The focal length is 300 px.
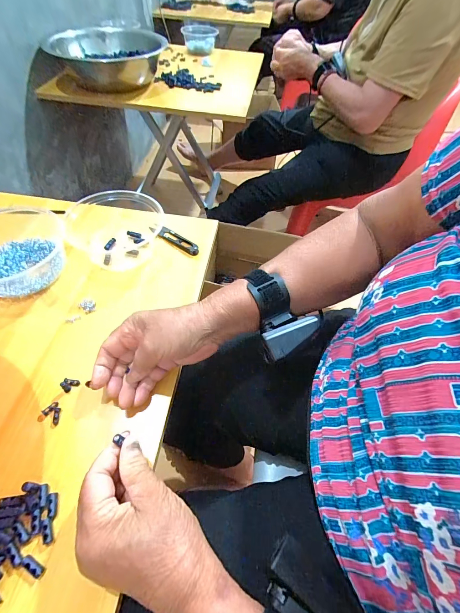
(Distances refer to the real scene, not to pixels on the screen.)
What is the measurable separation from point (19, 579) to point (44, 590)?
0.075 feet

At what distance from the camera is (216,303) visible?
295 mm

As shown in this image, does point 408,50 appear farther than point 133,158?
No

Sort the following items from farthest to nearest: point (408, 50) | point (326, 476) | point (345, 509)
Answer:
point (408, 50)
point (326, 476)
point (345, 509)

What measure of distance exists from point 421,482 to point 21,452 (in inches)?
13.21

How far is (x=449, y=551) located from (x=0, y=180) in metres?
1.05

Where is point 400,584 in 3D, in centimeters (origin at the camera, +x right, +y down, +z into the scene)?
(11.5, 18.7, 19.8)

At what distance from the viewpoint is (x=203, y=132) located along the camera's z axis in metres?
1.52

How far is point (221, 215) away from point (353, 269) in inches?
31.92

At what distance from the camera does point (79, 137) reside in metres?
1.02

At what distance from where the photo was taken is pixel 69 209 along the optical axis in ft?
1.60

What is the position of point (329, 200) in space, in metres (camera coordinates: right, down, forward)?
(0.342, -0.366, 1.030)

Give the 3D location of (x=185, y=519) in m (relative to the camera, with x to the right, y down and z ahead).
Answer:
(-0.033, 0.158, 0.216)

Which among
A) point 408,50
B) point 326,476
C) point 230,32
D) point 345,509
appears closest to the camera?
point 345,509

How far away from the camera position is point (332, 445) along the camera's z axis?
0.26 meters

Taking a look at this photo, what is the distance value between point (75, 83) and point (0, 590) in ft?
3.21

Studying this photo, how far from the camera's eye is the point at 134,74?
2.606 ft

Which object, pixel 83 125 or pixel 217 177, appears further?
pixel 217 177

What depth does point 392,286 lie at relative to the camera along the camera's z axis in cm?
21.8

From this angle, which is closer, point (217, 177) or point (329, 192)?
point (329, 192)

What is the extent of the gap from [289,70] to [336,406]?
93.7 centimetres

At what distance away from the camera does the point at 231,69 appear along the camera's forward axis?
3.628 feet

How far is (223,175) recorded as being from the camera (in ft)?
4.86
